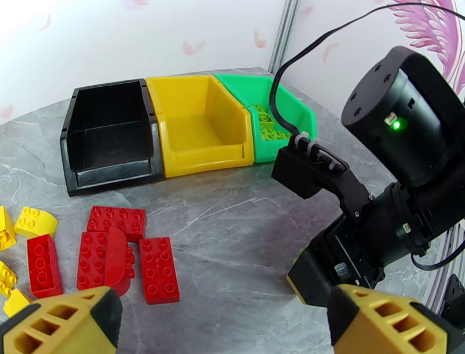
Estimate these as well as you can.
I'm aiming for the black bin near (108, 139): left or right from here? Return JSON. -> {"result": "left"}
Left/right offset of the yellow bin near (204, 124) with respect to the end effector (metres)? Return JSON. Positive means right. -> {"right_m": -0.036}
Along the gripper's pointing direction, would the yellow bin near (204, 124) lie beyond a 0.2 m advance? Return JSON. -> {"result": true}
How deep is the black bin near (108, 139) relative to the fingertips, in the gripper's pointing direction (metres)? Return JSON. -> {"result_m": 0.286}
